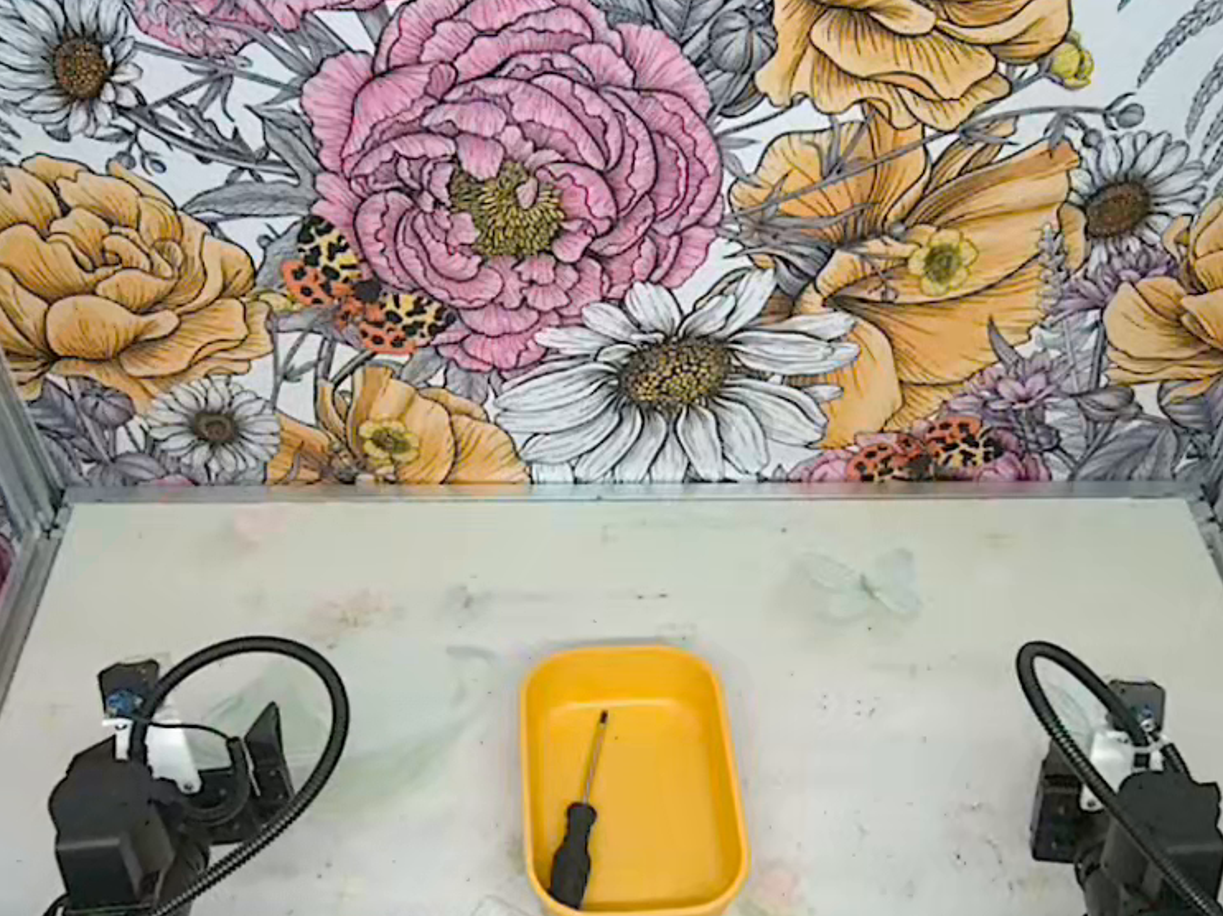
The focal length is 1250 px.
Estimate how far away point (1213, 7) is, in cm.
91.7
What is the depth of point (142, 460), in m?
1.250
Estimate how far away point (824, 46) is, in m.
0.944
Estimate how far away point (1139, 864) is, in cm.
74.4
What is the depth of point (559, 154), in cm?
100.7
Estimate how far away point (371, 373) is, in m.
1.174
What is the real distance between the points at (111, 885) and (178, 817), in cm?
10.4
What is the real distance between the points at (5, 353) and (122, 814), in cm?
63.7
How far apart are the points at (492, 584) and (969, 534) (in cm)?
47.1
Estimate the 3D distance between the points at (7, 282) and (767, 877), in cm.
81.8
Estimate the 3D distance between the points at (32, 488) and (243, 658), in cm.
60.9
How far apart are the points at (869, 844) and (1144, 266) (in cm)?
55.7
